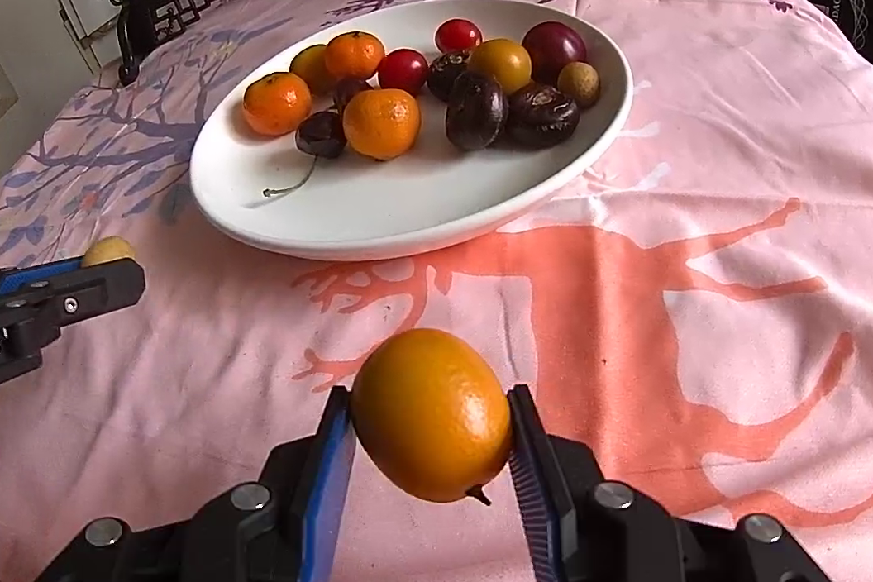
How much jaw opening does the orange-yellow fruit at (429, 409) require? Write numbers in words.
Three centimetres

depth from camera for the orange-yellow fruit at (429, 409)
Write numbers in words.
Ten centimetres

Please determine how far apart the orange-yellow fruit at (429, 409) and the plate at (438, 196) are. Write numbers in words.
Sixteen centimetres

